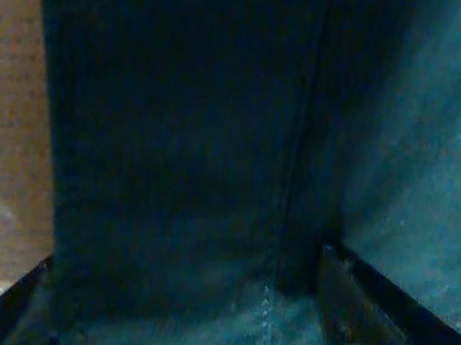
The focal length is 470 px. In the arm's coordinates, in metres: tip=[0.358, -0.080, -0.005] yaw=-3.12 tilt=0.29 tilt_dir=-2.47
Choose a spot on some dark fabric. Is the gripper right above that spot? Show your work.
Dark fabric: at (348, 27)
Spot straight below the gripper: (194, 263)
Error right in the picture ≈ 0.030 m
Error up in the picture ≈ 0.048 m
Picture right, in the arm's axes = (cos(yaw), sin(yaw)) = (cos(-3.12), sin(-3.12)) = (-1.000, -0.022)
Picture up, in the arm's axes = (-sin(yaw), cos(yaw)) = (0.022, -1.000)
Move = error right · picture right + error up · picture up = 0.030 · (-1.000, -0.022) + 0.048 · (0.022, -1.000) = (-0.029, -0.049) m
New position = tip + move = (0.358, -0.080) + (-0.029, -0.049) = (0.329, -0.129) m
Length of the move = √((-0.029)² + (-0.049)²) = 0.057 m
Lined up (within 0.02 m)? 0.057 ≥ 0.02, so no
